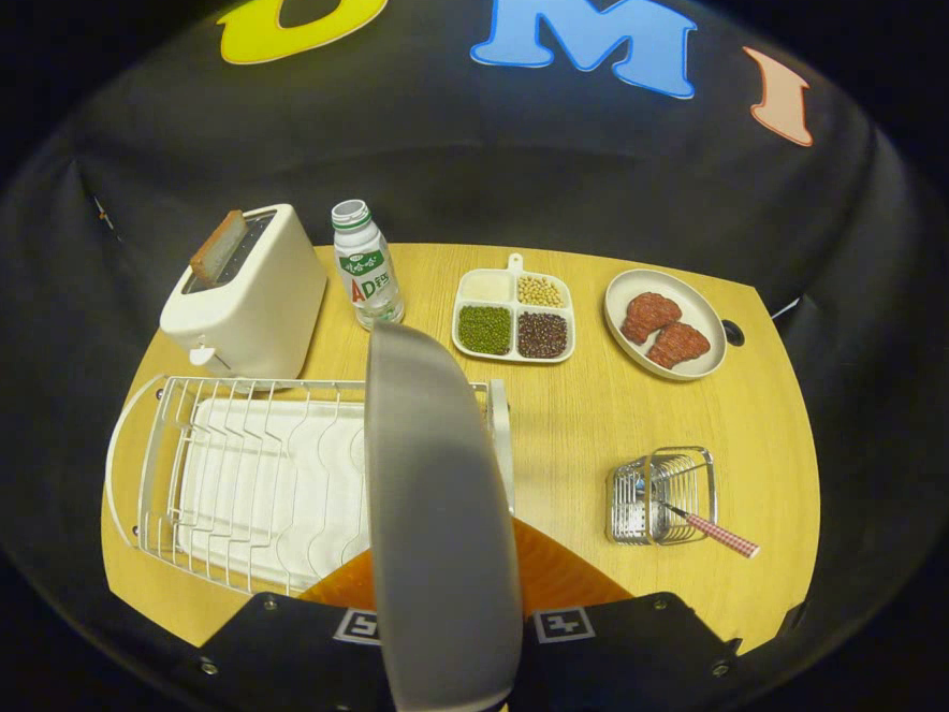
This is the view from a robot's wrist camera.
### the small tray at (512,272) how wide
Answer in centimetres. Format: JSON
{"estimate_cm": 16.5}

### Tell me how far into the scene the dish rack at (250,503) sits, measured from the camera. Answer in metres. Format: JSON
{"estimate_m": 0.313}

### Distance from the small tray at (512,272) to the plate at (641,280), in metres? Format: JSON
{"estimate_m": 0.215}

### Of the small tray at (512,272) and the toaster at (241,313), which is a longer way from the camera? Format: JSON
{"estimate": "small tray"}

